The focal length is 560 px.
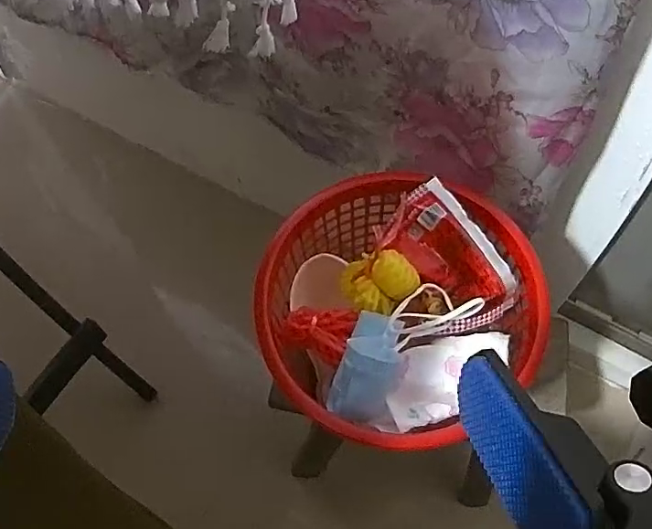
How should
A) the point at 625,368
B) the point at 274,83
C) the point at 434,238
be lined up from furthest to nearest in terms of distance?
the point at 625,368, the point at 274,83, the point at 434,238

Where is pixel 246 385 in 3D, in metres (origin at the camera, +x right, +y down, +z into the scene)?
(-0.109, 0.173, 0.786)

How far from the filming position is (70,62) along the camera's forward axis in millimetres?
916

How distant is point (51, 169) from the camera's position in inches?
39.31

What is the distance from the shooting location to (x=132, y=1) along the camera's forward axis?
0.34m

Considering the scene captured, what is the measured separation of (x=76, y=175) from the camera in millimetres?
988

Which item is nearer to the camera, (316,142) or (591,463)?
(591,463)

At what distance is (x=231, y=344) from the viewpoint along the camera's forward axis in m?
0.82

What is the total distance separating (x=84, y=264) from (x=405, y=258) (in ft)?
2.23

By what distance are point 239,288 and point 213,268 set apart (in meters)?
0.06

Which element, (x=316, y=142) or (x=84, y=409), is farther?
(x=84, y=409)

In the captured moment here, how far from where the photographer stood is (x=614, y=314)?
27.68 inches

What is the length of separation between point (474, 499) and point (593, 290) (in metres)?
0.31

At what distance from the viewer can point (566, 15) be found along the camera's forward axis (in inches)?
11.83

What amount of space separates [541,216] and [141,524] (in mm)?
401

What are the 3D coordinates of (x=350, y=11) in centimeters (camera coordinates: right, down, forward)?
(2.4, -20.0, 41.9)

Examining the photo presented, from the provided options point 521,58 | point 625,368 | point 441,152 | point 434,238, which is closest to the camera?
point 521,58

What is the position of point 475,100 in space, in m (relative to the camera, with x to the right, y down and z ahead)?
(0.117, -0.121, 0.410)

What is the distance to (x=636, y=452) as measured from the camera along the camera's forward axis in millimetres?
699

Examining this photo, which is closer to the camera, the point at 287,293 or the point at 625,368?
the point at 287,293

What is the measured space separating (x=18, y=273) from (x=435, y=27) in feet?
1.73

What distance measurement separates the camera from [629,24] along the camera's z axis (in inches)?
12.03

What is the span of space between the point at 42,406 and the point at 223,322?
0.31m
